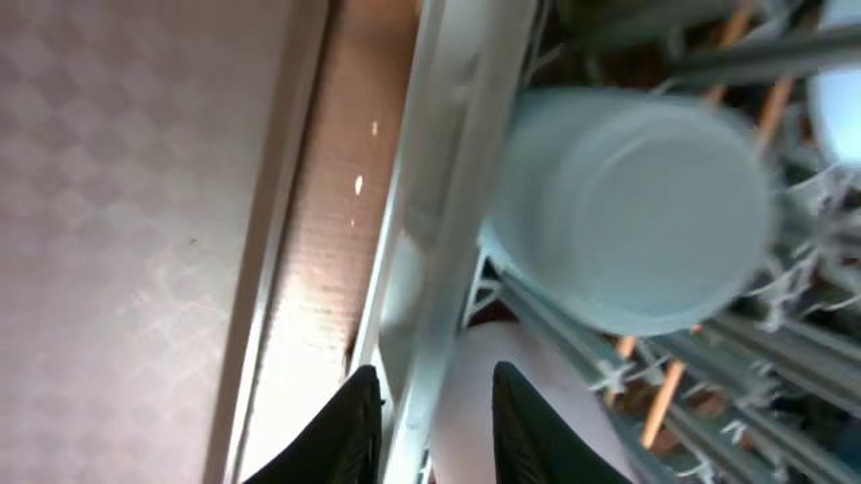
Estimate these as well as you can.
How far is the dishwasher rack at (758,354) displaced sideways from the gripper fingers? Right 134mm.
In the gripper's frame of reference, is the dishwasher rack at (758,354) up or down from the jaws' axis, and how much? Down 44mm.
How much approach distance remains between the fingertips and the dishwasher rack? 69mm.
